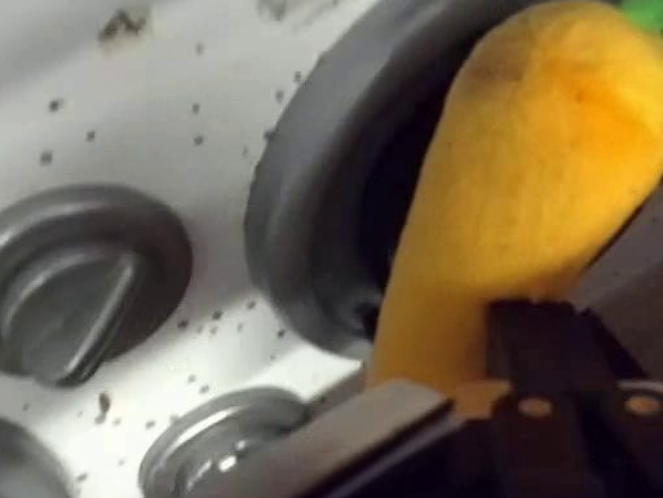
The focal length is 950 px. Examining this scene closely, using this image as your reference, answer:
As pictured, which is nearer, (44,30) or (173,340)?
(44,30)

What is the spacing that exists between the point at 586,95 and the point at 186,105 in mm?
81

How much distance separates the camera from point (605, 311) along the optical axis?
1.123 ft

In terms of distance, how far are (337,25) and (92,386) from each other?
0.359ft

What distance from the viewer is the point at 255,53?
192 mm

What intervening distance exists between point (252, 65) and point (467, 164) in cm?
5.4

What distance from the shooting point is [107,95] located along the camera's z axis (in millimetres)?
183

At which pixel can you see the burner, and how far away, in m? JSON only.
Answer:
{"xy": [356, 153], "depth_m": 0.212}

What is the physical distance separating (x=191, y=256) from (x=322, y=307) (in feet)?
0.137

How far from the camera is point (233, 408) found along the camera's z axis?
0.272 m

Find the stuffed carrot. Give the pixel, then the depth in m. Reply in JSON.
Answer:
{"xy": [530, 166], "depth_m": 0.158}

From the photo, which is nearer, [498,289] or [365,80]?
[498,289]

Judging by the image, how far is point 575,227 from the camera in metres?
0.161

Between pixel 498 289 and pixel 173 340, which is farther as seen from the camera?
pixel 173 340

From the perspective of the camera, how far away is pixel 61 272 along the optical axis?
0.637 feet

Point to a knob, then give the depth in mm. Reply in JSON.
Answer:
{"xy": [71, 290], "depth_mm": 198}

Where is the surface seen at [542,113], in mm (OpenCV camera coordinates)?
(35, -23, 156)

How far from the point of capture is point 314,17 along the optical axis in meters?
0.192

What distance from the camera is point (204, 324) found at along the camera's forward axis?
24.3 cm

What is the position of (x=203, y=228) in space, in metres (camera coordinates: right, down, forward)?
(-0.029, -0.005, 0.219)
